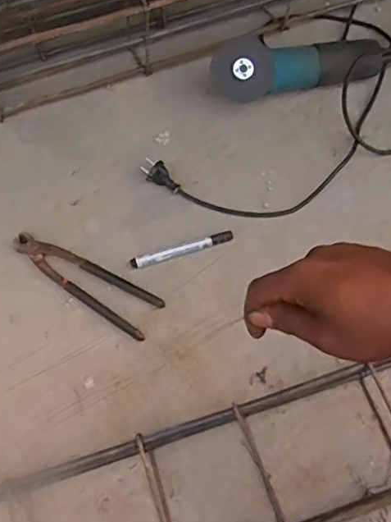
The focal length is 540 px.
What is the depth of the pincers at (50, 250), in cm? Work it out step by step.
Opposite edges: (15, 249), (143, 334)
Physical span parallel to the image plane ~ 20.7 cm
Span in pixels = sqrt((143 - 15)**2 + (334 - 249)**2) = 154 px
Depth = focal length * physical span / span in pixels = 540 * 20.7 / 154 = 72.6 cm
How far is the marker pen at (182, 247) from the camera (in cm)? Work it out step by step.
Opposite edges: (129, 265), (233, 235)
Physical span parallel to the image plane ~ 14.7 cm
Span in pixels = sqrt((233 - 129)**2 + (265 - 235)**2) = 108 px
Depth = focal length * physical span / span in pixels = 540 * 14.7 / 108 = 73.5 cm
